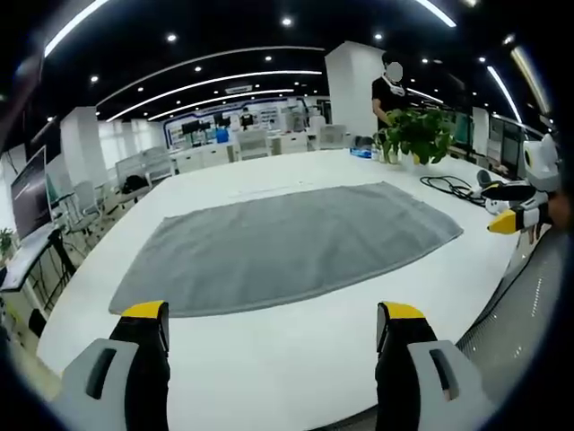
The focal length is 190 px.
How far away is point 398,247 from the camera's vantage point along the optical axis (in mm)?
285

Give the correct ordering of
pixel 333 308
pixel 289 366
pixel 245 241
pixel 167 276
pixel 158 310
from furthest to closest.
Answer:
pixel 245 241 > pixel 167 276 > pixel 333 308 > pixel 289 366 > pixel 158 310

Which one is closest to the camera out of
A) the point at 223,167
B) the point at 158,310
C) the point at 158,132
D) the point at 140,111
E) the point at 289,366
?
the point at 158,310

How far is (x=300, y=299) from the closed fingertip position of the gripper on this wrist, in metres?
0.117

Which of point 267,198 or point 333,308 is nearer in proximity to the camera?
point 333,308

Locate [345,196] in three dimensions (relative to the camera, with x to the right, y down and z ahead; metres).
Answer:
(0.176, -0.062, 0.494)

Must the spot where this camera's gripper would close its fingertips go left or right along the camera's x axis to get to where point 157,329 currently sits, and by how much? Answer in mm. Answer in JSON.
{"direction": "left", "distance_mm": 57}

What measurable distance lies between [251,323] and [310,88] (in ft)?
22.987

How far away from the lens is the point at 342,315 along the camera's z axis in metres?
0.196

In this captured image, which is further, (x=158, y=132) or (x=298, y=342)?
(x=158, y=132)

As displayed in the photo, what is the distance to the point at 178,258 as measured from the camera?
318 mm

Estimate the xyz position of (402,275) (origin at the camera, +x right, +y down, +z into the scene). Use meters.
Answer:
(0.179, 0.082, 0.231)

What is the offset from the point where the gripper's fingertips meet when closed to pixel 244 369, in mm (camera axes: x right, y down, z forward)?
(-34, 102, 22)

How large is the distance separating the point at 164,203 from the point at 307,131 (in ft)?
9.286

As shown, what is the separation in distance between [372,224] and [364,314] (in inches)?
8.42

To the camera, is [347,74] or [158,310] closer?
[158,310]

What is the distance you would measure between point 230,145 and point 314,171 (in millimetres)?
2268

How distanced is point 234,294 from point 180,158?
9.216ft

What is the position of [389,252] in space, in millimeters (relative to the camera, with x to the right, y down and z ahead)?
(181, 56, 277)

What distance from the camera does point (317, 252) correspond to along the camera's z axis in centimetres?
30.3

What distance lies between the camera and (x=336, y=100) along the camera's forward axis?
3.270 metres

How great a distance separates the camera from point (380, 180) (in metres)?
0.601

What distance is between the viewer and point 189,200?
58.8 centimetres

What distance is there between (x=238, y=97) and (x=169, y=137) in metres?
2.720

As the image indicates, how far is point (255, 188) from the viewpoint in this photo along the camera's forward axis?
24.27 inches

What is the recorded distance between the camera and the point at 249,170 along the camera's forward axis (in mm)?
852

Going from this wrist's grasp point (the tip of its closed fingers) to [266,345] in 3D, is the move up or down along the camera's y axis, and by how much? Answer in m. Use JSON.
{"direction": "down", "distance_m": 0.085}
